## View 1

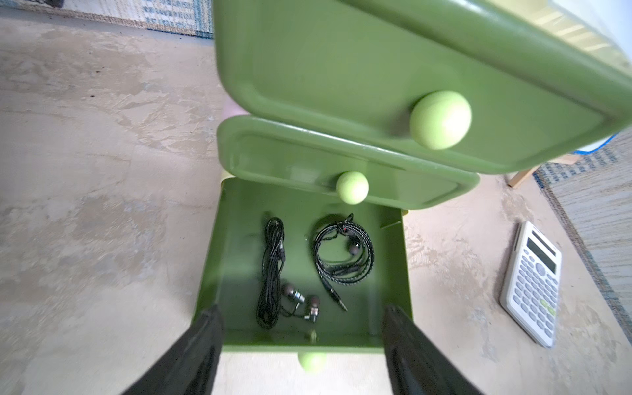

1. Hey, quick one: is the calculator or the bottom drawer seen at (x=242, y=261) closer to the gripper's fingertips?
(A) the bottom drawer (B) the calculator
A
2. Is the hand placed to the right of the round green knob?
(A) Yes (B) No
B
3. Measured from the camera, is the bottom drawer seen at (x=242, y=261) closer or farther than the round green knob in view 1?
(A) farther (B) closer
A
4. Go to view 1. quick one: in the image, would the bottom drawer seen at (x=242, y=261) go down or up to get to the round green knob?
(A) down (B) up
B
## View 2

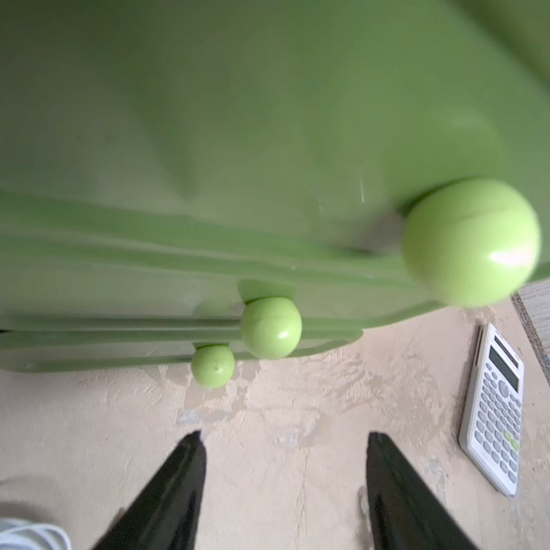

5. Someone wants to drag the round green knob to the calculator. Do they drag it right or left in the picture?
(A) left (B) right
B
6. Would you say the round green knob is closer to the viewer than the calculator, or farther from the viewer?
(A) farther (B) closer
B
